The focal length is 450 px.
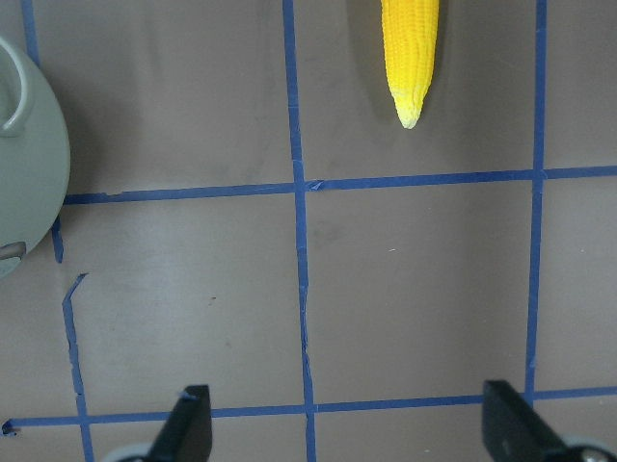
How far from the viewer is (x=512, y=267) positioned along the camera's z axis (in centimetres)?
46.1

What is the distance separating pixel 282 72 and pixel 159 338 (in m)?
0.297

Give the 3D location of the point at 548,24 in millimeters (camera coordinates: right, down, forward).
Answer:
(224, -196, 418)

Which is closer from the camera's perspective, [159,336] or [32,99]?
[32,99]

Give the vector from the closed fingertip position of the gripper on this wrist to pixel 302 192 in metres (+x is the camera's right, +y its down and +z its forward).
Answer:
(-0.020, -0.097, 0.284)

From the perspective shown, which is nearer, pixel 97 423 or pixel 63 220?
pixel 63 220

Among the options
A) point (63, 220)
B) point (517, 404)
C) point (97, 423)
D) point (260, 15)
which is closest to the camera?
point (517, 404)

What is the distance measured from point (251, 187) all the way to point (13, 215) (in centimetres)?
20.3

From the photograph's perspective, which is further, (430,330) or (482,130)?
(430,330)

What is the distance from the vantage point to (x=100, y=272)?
0.455 metres

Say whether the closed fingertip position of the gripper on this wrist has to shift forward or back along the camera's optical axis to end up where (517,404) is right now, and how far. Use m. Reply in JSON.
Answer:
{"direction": "back", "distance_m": 0.034}

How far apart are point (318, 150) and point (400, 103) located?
88 millimetres

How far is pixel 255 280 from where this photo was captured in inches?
18.08

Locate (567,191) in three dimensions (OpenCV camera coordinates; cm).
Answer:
(25.8, -4.2, 44.7)

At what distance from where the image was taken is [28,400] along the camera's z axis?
478 millimetres

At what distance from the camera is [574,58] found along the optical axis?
0.424 m

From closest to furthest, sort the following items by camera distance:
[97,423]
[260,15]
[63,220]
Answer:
[260,15] < [63,220] < [97,423]

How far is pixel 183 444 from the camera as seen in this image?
11.6 cm

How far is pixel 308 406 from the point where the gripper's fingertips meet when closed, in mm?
350

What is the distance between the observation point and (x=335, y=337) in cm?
47.1

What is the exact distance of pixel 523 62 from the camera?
0.424 meters

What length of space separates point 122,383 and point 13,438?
140 mm

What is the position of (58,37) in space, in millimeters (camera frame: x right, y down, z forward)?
(-234, -183, 414)

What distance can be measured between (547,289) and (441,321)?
11.5cm

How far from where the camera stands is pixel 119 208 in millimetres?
443

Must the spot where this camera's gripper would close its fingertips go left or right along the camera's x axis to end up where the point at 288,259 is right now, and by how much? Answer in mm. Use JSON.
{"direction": "left", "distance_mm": 33}

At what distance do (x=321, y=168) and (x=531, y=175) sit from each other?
0.209 meters
